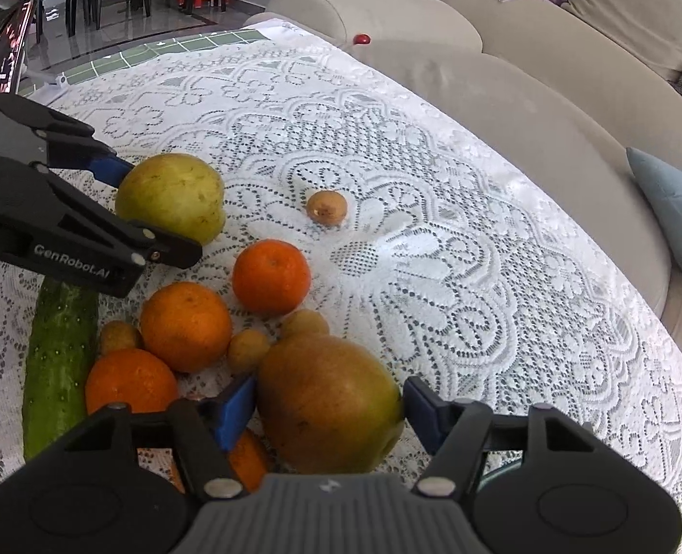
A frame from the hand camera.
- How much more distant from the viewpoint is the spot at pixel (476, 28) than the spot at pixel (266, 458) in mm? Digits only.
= 792
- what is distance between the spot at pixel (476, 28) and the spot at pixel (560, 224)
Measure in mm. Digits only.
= 972
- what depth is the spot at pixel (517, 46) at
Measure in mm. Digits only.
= 865
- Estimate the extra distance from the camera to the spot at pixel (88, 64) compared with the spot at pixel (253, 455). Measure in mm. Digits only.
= 262
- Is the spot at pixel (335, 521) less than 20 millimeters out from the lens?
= no
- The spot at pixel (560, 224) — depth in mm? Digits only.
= 350
